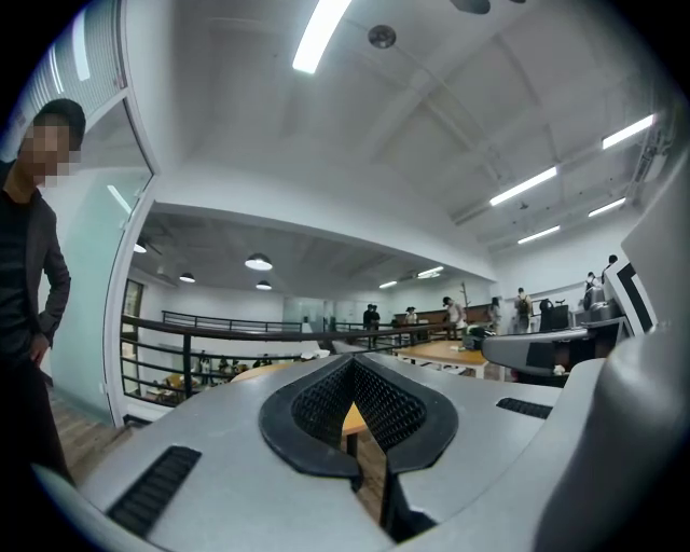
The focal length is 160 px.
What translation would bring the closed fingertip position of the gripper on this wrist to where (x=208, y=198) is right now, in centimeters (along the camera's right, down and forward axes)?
(-143.8, -83.3, 115.7)

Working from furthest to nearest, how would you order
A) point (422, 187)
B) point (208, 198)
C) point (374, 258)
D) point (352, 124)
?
point (374, 258) → point (422, 187) → point (352, 124) → point (208, 198)

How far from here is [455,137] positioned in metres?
1.813

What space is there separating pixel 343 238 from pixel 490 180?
10.461 ft

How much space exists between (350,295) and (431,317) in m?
3.499

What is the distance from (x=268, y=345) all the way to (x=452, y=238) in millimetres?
6981

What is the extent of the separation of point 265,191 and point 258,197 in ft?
0.430

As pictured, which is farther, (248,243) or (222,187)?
(248,243)

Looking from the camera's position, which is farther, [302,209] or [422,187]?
[422,187]

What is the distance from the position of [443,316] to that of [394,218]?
501.9 centimetres

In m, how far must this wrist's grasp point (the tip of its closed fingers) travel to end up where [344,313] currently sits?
7.057

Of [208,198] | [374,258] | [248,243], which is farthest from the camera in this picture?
[374,258]

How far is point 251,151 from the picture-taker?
1.627m

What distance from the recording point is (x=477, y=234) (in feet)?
13.301

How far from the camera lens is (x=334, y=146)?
2.224 meters

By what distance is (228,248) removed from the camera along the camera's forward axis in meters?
4.553

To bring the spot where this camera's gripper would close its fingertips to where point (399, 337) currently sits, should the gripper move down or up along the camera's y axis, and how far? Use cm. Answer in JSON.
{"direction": "down", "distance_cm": 150.8}

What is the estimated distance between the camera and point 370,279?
7.656m

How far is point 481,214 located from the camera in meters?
3.039

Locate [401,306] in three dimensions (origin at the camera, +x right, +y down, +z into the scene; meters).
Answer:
(2.348, 1.413, 7.117)

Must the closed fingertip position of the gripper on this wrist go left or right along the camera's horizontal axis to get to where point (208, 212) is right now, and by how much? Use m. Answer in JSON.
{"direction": "left", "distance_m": 1.443}

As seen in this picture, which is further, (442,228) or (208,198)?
(442,228)

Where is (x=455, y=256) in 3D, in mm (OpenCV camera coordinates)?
(2304, -423, 3188)

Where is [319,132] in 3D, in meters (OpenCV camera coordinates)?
(-0.448, -2.159, 1.972)

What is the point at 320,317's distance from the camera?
6.730m

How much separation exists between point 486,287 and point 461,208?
335.1 centimetres

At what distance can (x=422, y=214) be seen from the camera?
294.2cm
